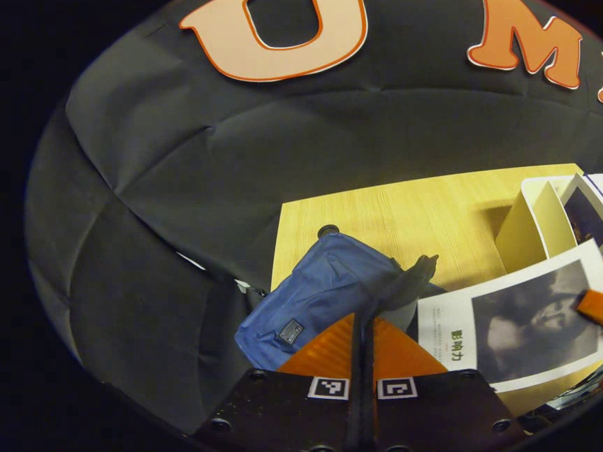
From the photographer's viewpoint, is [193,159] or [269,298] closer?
[269,298]

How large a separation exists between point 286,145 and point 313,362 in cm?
47.3

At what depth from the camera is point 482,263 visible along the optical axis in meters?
0.359

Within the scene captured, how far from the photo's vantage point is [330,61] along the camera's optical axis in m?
0.275

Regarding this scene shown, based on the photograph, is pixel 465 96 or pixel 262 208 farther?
pixel 262 208

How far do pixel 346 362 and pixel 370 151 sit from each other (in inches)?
19.43

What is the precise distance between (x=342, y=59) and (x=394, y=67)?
0.090 metres

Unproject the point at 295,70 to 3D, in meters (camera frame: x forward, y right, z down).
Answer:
(0.298, -0.031, -0.299)

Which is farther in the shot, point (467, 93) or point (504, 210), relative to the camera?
point (504, 210)

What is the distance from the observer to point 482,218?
41.8cm

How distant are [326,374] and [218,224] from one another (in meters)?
0.622

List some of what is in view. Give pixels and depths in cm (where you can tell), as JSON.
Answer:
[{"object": "wooden table", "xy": [413, 207], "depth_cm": 51.8}, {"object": "white bookshelf", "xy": [536, 214]}, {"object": "blue schoolbag", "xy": [323, 290], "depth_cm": 36.1}]

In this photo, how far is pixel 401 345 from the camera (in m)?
0.088

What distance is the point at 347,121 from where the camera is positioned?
0.399 metres

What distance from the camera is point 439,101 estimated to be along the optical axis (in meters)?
0.313

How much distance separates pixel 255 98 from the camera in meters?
0.360

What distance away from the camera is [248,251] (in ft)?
2.428

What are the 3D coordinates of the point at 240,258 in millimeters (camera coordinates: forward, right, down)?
(745, -212, 125)
